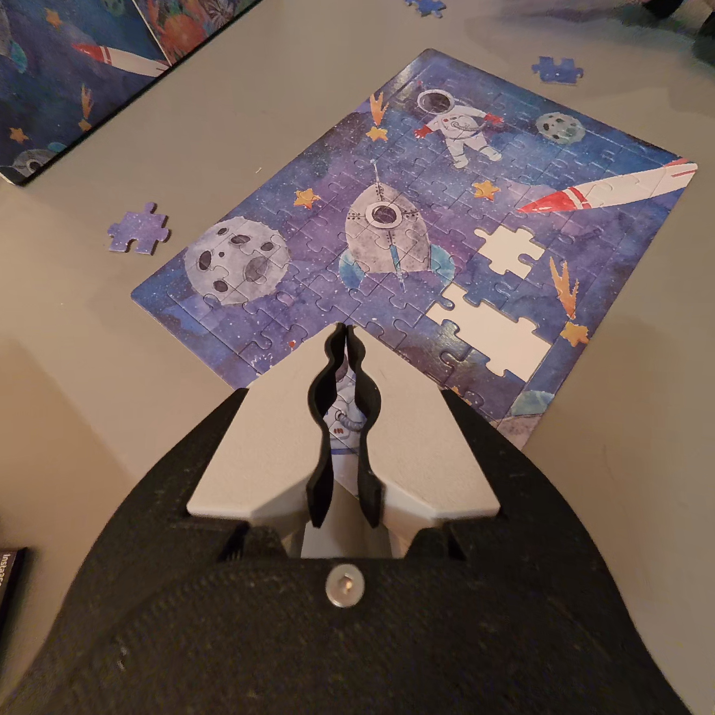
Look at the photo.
the spot at (618, 612) observed depth: 51 millimeters
farther from viewpoint the spot at (493, 461) vs the spot at (690, 451): The spot at (690, 451)
Euclidean the spot at (493, 461)–the spot at (690, 451): 149 millimeters
depth at the spot at (118, 428): 158 millimeters
the spot at (374, 105) distance from lens: 246 millimeters
farther one between the spot at (7, 525) and the spot at (418, 37): The spot at (418, 37)
Euclidean distance the spot at (7, 525) to the spot at (374, 105): 329 millimeters
